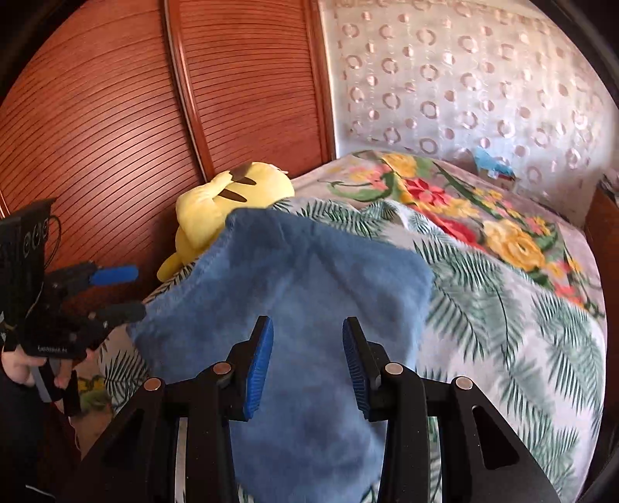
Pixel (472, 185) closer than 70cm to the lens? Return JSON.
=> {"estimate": false}
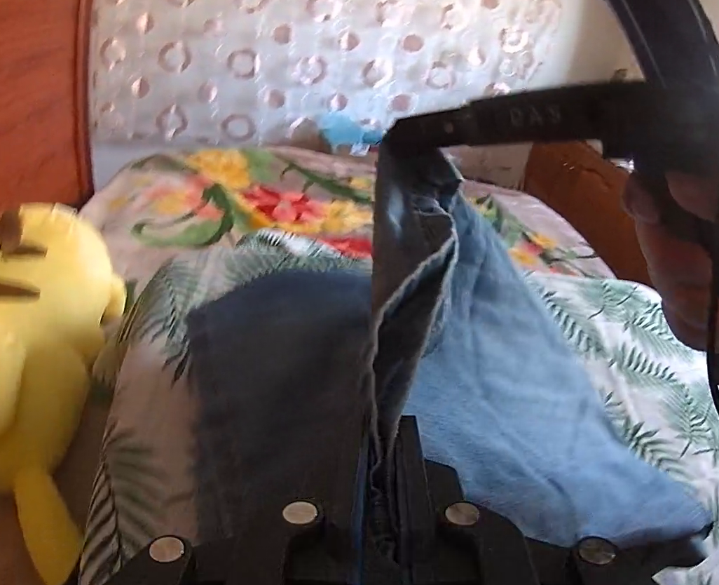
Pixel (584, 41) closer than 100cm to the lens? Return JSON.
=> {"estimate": false}
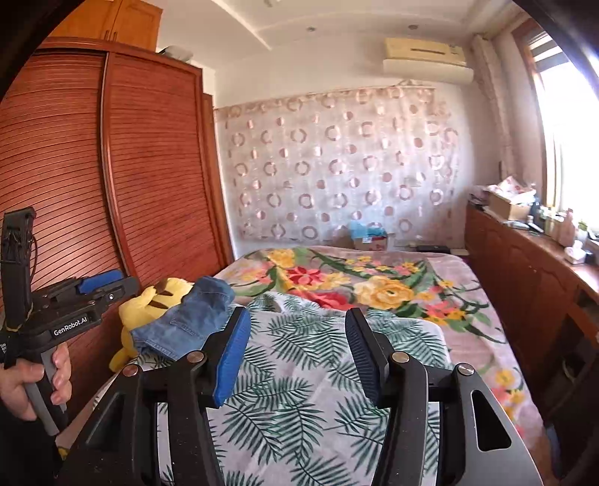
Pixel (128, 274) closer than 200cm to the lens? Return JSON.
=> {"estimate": true}
